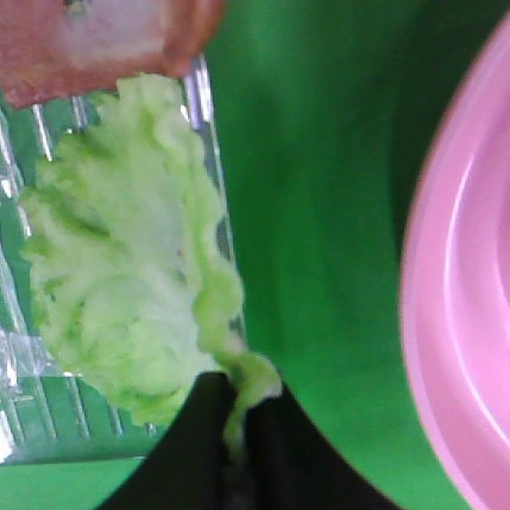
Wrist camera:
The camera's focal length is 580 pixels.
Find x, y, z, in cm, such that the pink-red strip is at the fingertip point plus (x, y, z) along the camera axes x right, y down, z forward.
(-3.7, -8.4, 2.5)
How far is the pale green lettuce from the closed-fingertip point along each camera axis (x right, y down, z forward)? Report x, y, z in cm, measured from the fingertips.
(-2.8, -2.9, 3.0)
